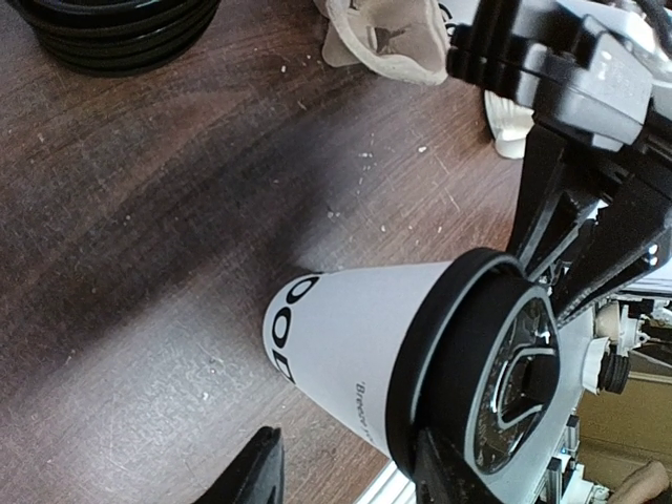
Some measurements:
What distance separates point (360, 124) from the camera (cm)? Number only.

21.7

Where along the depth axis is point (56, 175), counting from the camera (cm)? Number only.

11.2

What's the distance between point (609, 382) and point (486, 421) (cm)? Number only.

78.0

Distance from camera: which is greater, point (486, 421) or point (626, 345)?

point (626, 345)

